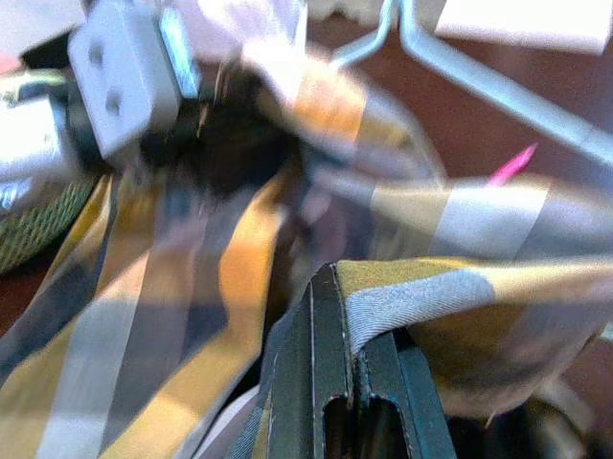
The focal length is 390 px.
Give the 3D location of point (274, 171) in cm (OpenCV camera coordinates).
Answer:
(-2.0, -3.3, 25.8)

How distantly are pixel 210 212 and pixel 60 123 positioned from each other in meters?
0.102

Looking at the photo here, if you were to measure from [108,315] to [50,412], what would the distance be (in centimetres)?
5.8

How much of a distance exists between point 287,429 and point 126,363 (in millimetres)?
203

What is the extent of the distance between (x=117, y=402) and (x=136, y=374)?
0.054 ft

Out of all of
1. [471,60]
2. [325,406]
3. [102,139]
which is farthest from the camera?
[471,60]

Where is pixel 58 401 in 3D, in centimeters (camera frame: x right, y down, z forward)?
(-13.8, 10.1, 21.9)

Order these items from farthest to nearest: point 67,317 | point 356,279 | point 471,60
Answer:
point 471,60 > point 67,317 > point 356,279

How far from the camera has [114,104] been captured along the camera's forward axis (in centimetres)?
18.7

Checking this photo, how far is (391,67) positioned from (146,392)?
1.634 ft

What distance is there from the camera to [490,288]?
3.09 inches

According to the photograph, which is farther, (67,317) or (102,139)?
(67,317)

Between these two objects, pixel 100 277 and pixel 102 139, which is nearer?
pixel 102 139

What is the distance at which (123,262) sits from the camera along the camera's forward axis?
0.901 feet

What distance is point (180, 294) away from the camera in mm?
248

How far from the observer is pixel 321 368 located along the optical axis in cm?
6.8

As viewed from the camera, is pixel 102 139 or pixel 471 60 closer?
pixel 102 139

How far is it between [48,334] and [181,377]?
0.326ft

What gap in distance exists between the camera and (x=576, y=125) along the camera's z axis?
15.53 inches

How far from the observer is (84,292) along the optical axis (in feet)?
0.875

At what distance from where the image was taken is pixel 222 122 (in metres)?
0.220

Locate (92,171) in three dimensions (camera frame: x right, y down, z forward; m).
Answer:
(-0.118, -0.028, 0.217)

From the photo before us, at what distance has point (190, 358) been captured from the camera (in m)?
0.223
